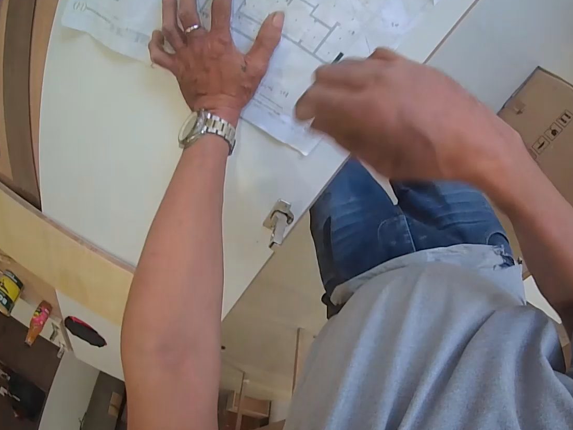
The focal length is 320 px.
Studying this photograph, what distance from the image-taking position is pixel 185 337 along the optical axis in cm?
22.6

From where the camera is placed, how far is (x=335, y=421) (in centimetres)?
20.1

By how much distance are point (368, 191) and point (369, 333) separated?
403 millimetres

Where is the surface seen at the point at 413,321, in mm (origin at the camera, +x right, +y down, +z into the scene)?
(121, 104, 279)

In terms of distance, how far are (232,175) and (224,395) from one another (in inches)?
169.97

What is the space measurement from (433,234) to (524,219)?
0.293m

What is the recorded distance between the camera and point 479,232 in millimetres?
451

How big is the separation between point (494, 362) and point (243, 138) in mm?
386

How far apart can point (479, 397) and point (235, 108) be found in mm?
367

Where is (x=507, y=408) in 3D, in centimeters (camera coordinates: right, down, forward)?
(14.8, 13.6, 15.1)

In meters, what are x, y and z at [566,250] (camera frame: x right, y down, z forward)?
(0.233, 0.030, 0.190)

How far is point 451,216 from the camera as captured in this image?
49.6 cm

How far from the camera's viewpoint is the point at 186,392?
197 millimetres

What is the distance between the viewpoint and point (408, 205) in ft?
1.887

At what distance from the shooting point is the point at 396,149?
193mm

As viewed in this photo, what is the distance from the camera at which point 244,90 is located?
342mm

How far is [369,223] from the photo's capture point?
0.554 m
